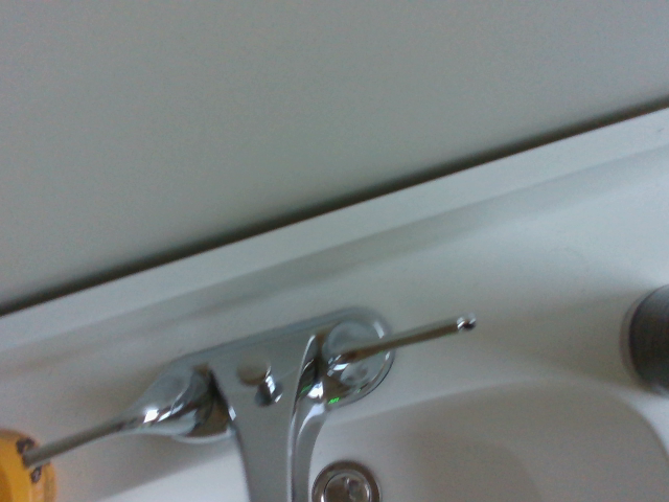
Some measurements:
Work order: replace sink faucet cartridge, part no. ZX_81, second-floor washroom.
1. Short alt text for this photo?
Chrome two-handle faucet on a white sink
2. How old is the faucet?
The photo doesn't show how old the faucet is.
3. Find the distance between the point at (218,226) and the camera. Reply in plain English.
Approximately 38.7 centimetres.
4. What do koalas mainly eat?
Eucalyptus leaves
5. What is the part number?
The part number is ZX_81.
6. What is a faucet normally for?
Controlling the flow of water
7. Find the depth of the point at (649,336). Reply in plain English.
That's 34.7 centimetres.
